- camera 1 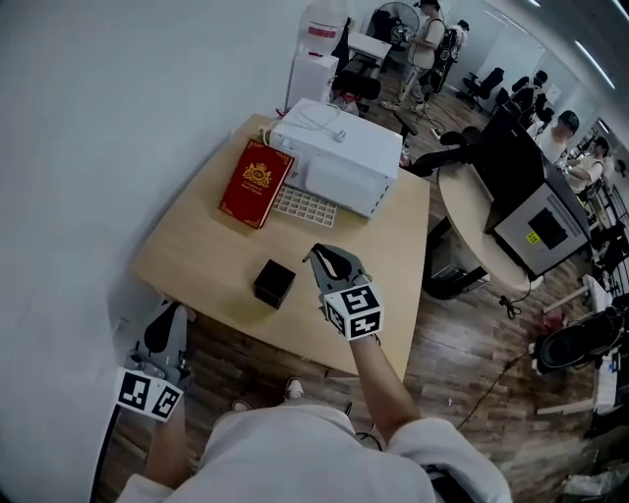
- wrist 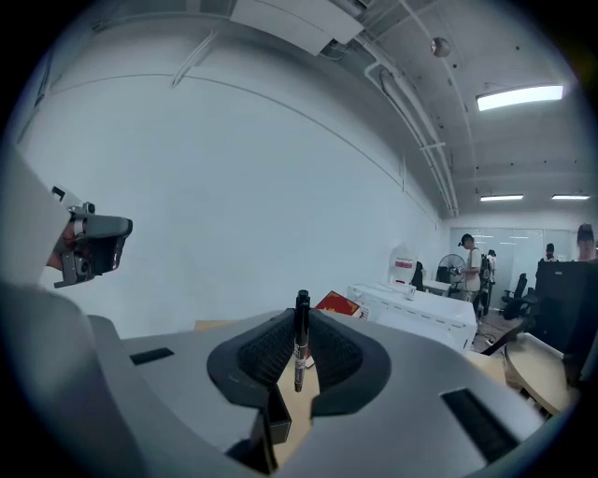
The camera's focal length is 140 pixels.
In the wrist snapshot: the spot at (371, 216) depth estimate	1.32 m.
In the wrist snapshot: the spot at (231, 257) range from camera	0.71 m.
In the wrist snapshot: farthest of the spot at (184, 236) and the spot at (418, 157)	The spot at (418, 157).
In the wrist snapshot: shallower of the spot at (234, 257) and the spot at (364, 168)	The spot at (234, 257).
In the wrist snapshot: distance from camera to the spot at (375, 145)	1.38 m.
